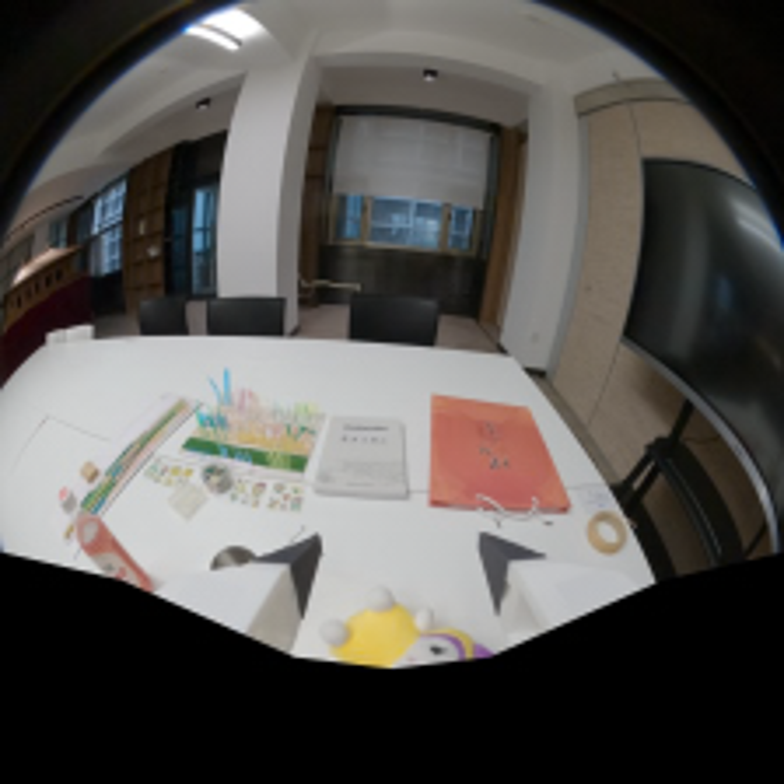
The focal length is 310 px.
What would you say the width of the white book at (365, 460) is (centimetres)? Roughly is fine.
16 cm, roughly.
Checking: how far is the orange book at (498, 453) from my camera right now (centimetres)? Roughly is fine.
Somewhere near 65 cm.
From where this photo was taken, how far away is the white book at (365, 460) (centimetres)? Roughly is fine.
Roughly 60 cm from the viewpoint.
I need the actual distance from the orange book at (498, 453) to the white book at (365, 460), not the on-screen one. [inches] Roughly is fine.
Somewhere around 12 in.
